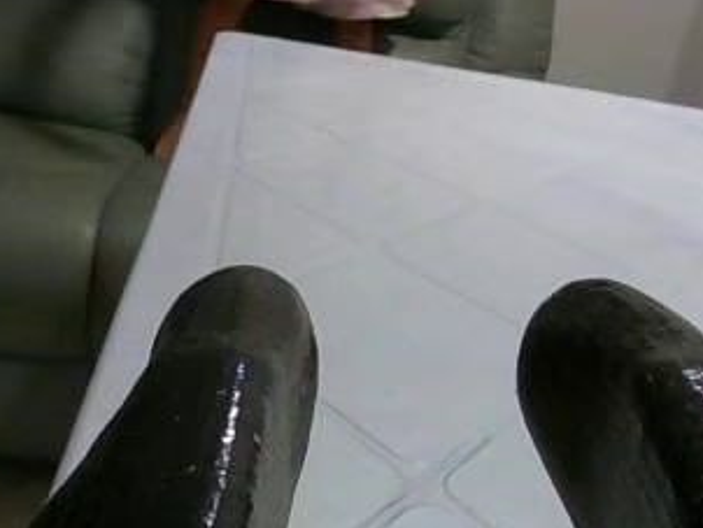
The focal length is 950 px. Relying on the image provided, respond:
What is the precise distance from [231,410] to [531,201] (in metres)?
0.50

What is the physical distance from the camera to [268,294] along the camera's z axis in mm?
94

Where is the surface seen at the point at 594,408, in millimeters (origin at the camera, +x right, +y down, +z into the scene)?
(22, 13, 88)

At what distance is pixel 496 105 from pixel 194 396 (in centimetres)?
73.3

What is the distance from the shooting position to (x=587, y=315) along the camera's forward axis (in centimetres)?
9.4

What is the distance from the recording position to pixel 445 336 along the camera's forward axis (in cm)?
37.1

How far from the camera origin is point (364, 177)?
54.0cm

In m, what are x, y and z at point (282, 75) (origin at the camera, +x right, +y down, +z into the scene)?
(-0.052, -0.145, 0.730)

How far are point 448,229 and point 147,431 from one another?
422 mm

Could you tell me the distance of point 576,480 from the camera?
0.307 ft

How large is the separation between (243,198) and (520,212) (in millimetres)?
162

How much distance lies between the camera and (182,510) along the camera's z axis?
0.06m

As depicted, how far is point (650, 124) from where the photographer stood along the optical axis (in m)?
0.82

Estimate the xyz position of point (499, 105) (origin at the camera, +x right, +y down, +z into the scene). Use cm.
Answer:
(12.3, -13.1, 78.1)

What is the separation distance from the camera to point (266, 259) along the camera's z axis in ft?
1.34

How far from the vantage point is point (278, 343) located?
8.5 centimetres
